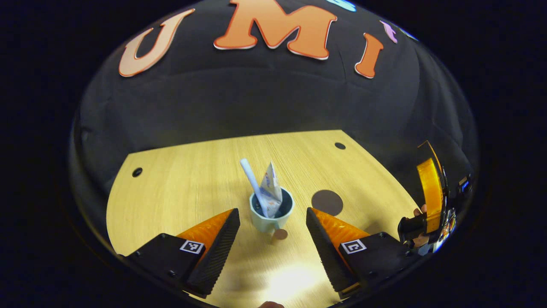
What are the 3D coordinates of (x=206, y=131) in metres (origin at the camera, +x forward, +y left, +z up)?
(0.517, 0.280, 0.117)

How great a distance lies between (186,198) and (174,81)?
0.452 meters

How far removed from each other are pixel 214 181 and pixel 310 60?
1.984 feet

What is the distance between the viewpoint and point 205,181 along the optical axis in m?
0.414

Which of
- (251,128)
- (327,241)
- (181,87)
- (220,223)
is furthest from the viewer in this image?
(251,128)

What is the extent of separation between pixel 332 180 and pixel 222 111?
1.640ft

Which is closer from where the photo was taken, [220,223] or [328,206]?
[220,223]

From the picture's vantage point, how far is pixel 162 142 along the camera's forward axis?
1.554ft

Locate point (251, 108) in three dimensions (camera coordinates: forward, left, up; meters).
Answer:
(0.492, 0.082, 0.210)

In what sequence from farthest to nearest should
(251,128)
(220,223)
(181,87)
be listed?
(251,128)
(181,87)
(220,223)

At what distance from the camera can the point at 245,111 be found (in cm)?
49.9

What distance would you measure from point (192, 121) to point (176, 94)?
5.67 inches

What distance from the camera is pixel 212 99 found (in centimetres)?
41.9

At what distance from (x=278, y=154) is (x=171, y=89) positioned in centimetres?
51.6

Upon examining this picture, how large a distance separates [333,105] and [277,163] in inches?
16.26

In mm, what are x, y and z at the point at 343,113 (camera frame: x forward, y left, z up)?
(612, -369, 254)

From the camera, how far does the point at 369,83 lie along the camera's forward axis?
0.480 metres

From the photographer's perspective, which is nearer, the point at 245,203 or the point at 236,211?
the point at 236,211

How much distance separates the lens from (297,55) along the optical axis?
0.355 metres

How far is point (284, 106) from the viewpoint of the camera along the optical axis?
519mm

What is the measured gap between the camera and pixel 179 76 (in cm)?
30.4

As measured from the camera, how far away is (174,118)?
0.421 metres

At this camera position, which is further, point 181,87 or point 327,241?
point 181,87
